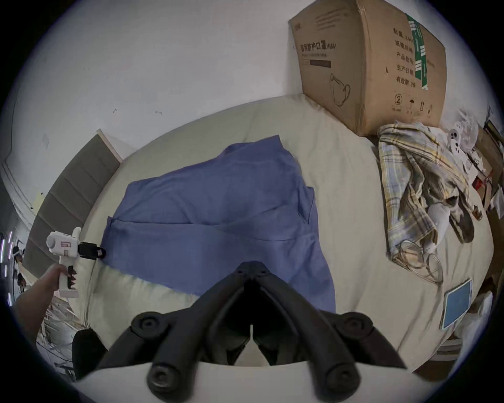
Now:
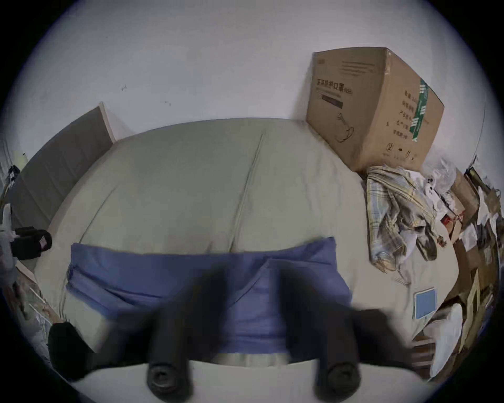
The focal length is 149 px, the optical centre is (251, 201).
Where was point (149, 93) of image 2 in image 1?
[139, 108]
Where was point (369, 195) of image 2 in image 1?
[383, 163]
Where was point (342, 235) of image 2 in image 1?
[345, 225]
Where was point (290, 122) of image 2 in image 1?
[284, 98]
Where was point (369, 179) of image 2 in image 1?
[381, 142]
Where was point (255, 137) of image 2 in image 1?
[245, 123]
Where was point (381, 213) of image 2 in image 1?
[400, 185]
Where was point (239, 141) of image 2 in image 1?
[227, 132]
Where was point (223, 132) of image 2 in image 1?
[214, 126]
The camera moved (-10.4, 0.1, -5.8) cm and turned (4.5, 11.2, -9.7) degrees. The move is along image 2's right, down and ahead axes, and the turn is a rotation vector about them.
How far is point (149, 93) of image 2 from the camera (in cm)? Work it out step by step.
Match in image 1: (139, 108)
Lens distortion: too large to triangulate
Depth by eye ≈ 66.0 cm
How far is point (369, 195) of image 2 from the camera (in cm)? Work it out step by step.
Match in image 1: (383, 163)
Lens distortion: too large to triangulate
Depth by eye ≈ 37.5 cm
